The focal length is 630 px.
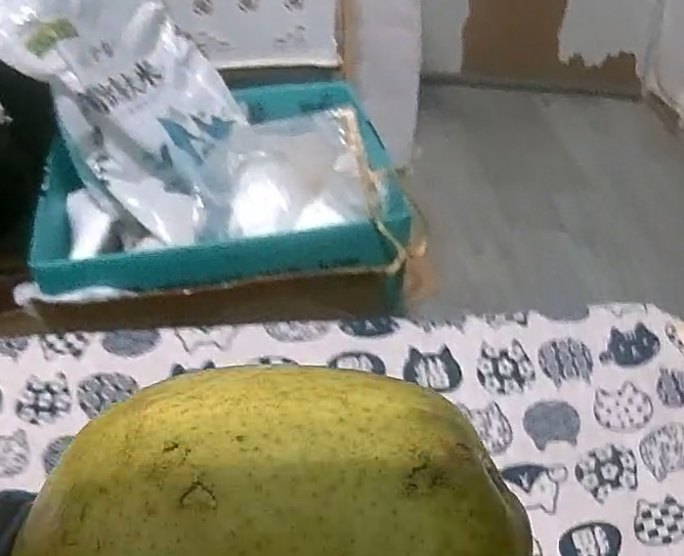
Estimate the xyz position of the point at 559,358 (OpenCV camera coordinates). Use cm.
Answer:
(15.2, 5.2, 41.7)

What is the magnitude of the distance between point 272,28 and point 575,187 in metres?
0.838

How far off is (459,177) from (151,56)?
2.693ft

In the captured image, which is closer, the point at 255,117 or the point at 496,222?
the point at 255,117

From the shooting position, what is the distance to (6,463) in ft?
1.133

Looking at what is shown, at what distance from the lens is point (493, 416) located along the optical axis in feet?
1.291

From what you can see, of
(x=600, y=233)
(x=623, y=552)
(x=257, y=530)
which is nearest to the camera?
(x=257, y=530)

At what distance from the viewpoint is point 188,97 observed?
0.647 m

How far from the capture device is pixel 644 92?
170.3cm

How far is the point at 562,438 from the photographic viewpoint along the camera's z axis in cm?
38.2

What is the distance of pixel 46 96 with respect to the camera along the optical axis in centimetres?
62.0

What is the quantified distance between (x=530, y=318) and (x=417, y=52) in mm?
828

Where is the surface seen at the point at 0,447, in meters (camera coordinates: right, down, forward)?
(-0.218, 0.107, 0.352)

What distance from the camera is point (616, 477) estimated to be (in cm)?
35.3

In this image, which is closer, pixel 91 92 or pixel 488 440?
pixel 488 440

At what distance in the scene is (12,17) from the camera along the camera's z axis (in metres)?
0.473

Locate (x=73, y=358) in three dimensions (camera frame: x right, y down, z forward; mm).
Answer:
(-181, 53, 397)

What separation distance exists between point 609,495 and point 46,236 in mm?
524

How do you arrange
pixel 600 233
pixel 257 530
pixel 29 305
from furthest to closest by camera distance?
1. pixel 600 233
2. pixel 29 305
3. pixel 257 530

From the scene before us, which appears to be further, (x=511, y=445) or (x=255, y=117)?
(x=255, y=117)

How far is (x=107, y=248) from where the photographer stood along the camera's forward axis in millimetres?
596

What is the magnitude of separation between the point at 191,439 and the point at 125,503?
1.2 centimetres

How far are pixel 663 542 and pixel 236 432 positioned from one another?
33.5 cm
